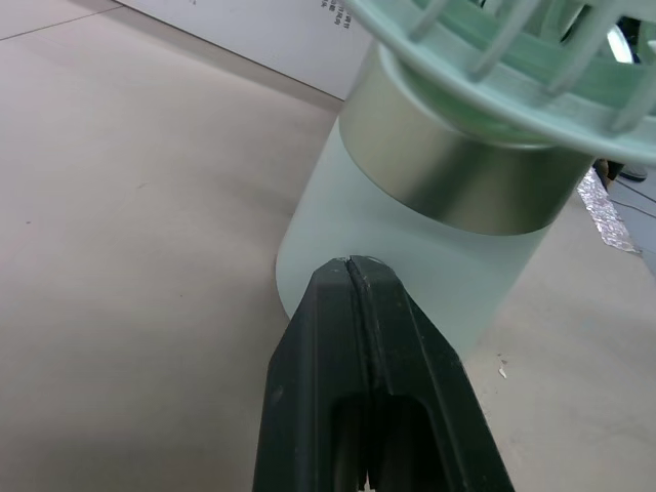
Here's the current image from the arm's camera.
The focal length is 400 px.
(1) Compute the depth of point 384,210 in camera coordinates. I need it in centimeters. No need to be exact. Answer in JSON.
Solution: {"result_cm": 9}
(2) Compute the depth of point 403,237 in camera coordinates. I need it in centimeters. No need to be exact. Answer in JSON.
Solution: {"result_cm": 9}
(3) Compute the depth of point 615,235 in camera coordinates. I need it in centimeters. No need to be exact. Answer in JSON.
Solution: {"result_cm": 28}
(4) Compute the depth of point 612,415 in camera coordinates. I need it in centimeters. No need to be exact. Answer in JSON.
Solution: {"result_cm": 15}
